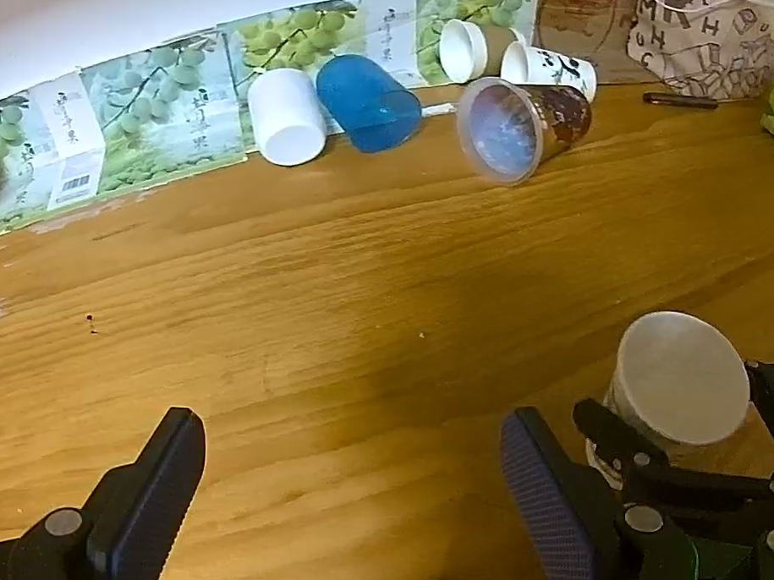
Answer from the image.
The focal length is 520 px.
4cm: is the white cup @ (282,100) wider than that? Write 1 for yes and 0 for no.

1

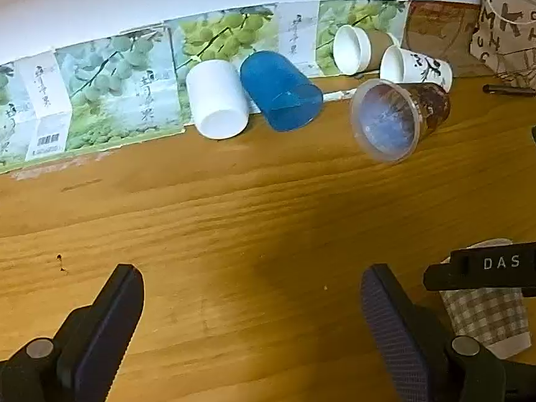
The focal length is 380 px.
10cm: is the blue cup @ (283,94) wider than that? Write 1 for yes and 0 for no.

0

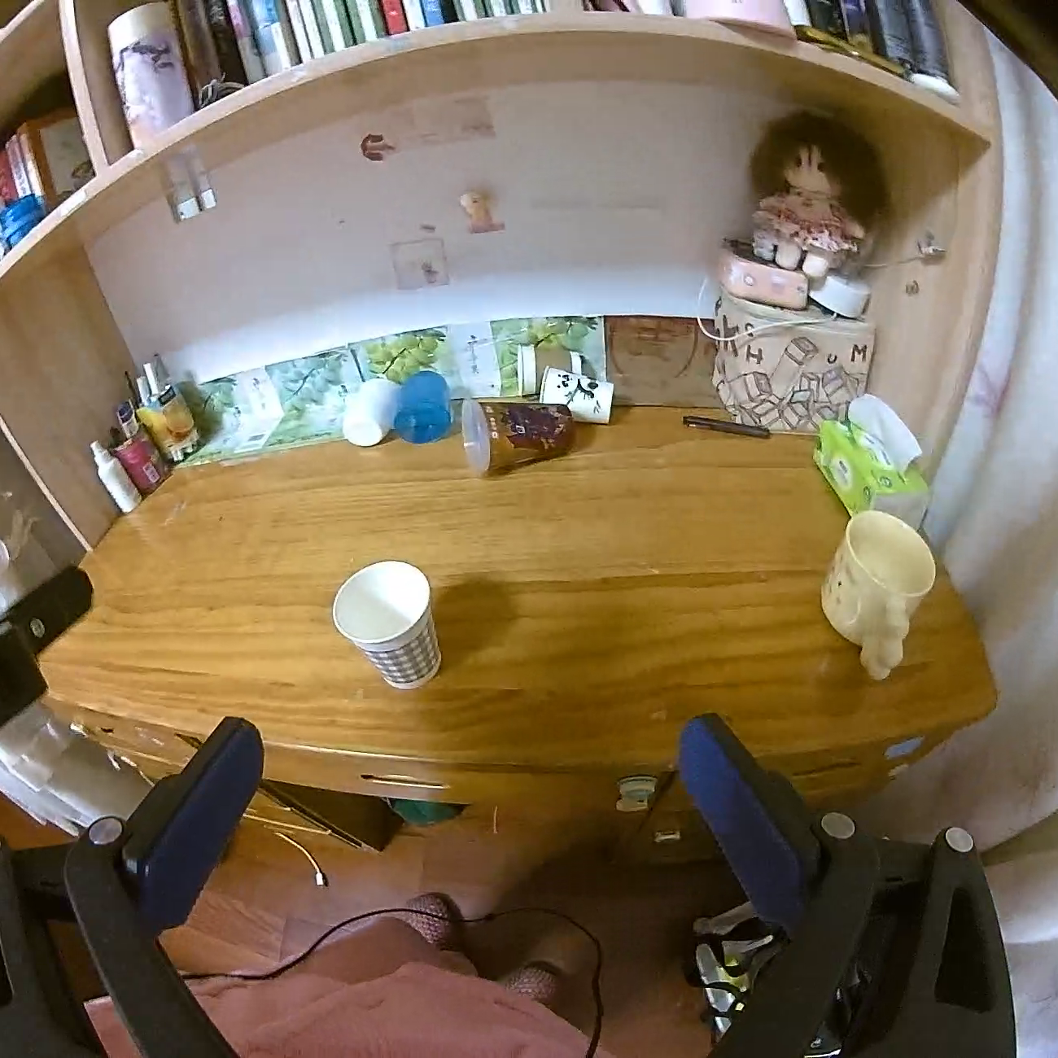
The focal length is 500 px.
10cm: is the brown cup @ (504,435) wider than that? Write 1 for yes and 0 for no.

0

